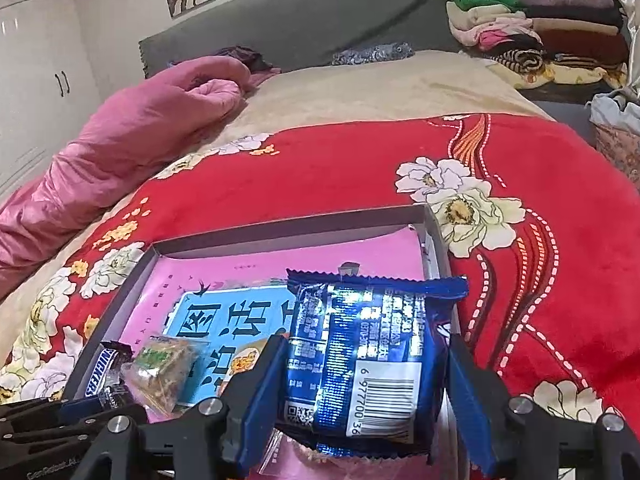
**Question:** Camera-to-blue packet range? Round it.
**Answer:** 10 cm

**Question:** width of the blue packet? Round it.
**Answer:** 5 cm

